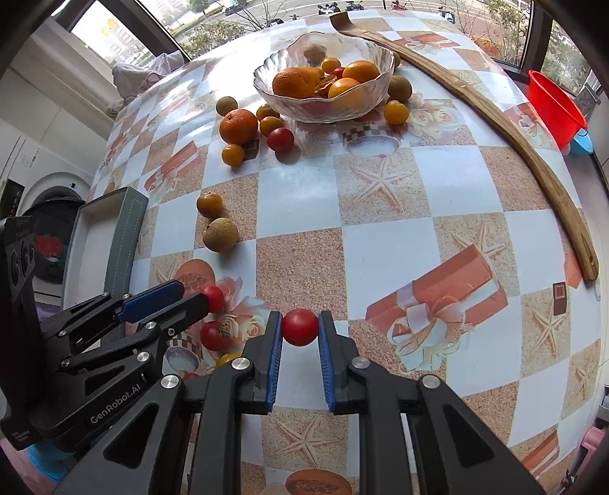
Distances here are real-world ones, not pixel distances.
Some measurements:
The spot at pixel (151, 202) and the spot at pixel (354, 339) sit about 266 mm from each other.
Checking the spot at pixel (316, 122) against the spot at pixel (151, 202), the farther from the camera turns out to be the spot at pixel (151, 202).
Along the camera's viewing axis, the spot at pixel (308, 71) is 150 mm out.
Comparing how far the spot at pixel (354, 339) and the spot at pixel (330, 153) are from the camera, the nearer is the spot at pixel (354, 339).
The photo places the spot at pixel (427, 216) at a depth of 145 mm.
